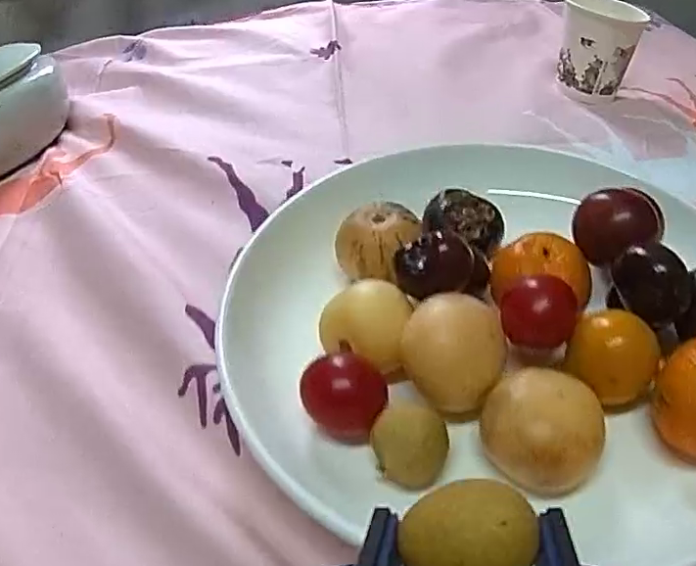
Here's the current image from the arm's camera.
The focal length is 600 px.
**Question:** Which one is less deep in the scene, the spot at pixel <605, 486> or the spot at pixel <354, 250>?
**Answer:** the spot at pixel <605, 486>

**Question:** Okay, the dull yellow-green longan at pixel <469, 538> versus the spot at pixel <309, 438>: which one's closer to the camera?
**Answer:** the dull yellow-green longan at pixel <469, 538>

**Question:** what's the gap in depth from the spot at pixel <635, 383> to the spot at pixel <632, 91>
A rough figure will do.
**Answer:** about 26 centimetres

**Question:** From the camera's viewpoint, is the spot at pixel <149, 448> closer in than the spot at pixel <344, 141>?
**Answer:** yes

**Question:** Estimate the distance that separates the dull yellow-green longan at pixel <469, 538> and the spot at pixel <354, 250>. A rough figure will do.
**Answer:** about 18 centimetres

